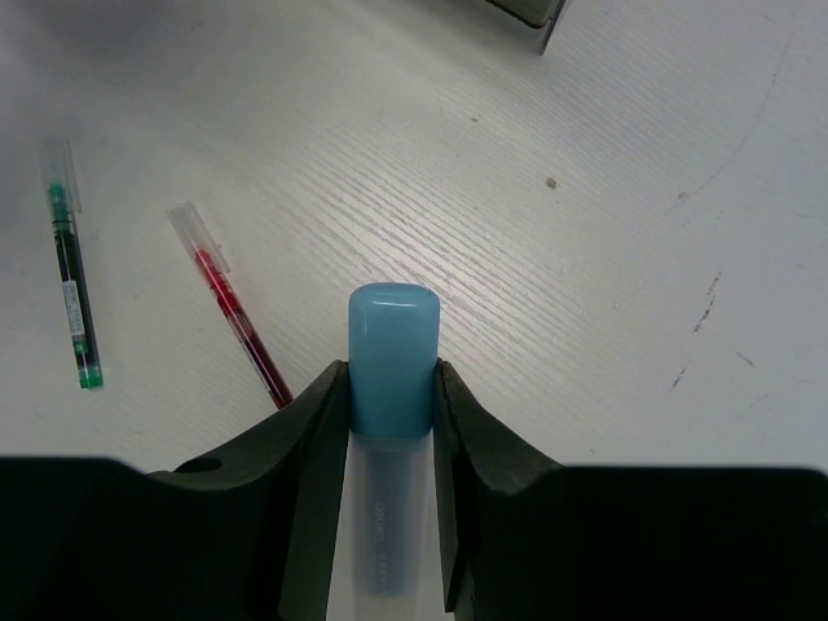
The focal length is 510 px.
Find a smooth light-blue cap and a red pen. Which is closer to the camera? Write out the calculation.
Smooth light-blue cap: at (392, 316), depth ~ 12.9 cm
Red pen: at (185, 219), depth ~ 28.0 cm
Compare the depths: 12.9 < 28.0
Closer to the camera: smooth light-blue cap
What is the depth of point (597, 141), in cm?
28.2
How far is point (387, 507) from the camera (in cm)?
14.5
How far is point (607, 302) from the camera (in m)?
0.28
